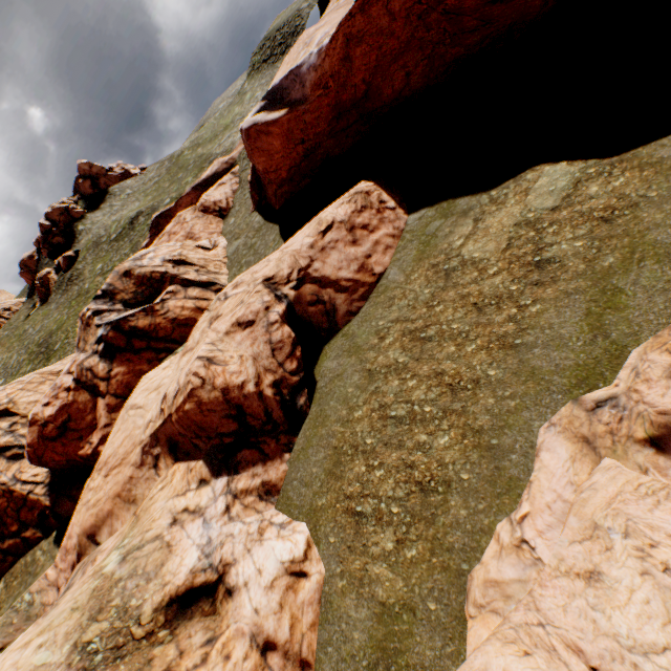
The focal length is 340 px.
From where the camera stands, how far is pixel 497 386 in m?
9.46

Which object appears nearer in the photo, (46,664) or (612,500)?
(612,500)

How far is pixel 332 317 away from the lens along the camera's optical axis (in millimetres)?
14695

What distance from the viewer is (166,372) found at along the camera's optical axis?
59.6ft

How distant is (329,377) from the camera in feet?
43.5

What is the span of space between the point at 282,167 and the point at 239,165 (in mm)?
16384

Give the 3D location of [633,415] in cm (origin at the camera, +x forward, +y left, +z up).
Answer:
(621, -552, -148)

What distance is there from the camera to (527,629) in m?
5.59

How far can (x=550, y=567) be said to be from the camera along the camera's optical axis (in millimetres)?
5961

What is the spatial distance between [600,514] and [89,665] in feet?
37.5

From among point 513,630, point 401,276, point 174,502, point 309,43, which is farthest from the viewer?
point 309,43

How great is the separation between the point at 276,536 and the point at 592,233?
1328 centimetres

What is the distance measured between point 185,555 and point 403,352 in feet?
31.1

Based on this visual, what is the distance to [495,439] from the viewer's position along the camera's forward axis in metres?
8.80

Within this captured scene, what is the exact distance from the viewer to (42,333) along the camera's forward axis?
4844cm

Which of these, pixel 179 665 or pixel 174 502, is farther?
pixel 174 502

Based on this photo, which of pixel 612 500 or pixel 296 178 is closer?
pixel 612 500

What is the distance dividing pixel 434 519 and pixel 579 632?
3833 millimetres

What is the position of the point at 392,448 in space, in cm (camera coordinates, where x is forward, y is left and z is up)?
(1028, -175, -345)

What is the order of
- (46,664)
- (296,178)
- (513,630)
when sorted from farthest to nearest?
(296,178) > (46,664) > (513,630)

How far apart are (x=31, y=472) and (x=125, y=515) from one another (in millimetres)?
12625

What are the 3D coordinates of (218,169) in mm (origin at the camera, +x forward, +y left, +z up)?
(37094, 12925, 18373)

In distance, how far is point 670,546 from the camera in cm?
498
